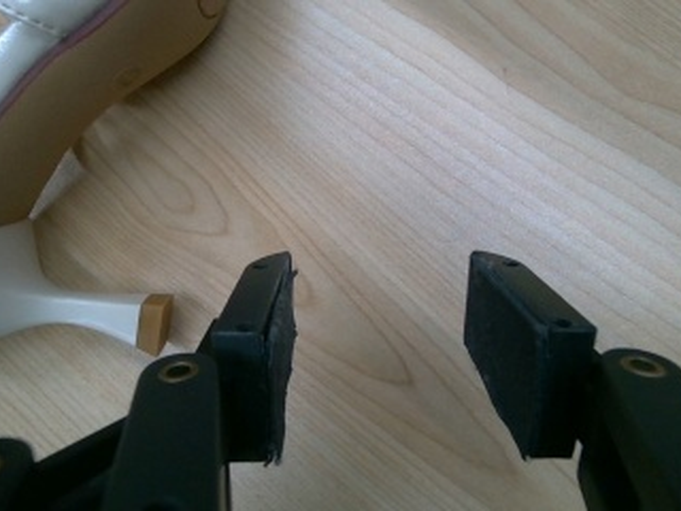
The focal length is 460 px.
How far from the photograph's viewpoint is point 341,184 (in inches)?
6.08

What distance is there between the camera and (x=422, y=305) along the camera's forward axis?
0.486 ft

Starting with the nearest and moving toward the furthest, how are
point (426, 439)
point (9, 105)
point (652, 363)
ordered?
point (652, 363), point (9, 105), point (426, 439)

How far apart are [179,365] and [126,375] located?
0.091 meters

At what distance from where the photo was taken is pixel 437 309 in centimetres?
14.8

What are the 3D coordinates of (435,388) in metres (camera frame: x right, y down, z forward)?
(0.030, 0.042, 0.144)

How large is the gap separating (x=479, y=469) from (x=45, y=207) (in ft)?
0.541

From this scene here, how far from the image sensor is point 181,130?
15.8 centimetres

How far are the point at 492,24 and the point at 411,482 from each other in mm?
155

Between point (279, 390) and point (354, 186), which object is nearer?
point (279, 390)

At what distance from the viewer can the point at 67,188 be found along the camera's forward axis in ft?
0.514

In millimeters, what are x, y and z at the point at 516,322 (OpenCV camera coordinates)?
(30, 11, 78)

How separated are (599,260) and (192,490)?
5.64 inches

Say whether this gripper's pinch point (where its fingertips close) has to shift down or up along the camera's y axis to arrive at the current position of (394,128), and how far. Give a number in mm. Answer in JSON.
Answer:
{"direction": "up", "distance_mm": 49}

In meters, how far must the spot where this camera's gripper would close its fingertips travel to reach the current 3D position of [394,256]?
0.040

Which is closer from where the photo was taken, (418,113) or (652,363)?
(652,363)

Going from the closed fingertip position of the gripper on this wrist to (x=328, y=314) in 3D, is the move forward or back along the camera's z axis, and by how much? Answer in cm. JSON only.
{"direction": "forward", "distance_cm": 3.6}

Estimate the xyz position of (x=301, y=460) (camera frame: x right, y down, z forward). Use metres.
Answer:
(-0.012, 0.063, 0.142)

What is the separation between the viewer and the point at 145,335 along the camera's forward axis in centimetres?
13.4

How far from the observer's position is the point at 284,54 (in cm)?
16.2

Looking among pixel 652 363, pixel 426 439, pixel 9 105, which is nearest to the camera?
pixel 652 363

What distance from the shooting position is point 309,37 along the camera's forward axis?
6.40 inches

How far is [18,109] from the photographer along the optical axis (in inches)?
4.18

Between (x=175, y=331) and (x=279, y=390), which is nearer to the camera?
(x=279, y=390)

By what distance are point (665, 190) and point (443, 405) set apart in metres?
0.102

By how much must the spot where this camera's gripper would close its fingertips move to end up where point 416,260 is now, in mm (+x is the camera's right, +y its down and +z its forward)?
(15, -5, 38)
